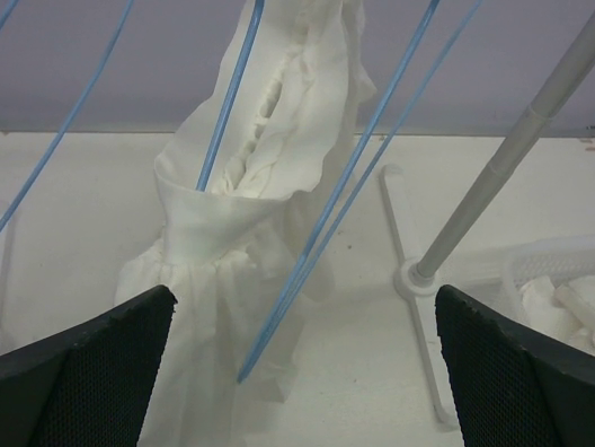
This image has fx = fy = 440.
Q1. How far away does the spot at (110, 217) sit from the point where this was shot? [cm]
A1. Approximately 59.9 centimetres.

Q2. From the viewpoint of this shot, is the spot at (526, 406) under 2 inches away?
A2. No

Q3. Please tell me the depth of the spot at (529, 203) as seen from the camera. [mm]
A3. 683 millimetres from the camera.

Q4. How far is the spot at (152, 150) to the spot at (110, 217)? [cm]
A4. Close to 12.5 centimetres.

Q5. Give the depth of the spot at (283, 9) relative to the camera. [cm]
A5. Estimated at 29.2 centimetres.

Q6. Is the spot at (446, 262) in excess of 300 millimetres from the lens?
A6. Yes

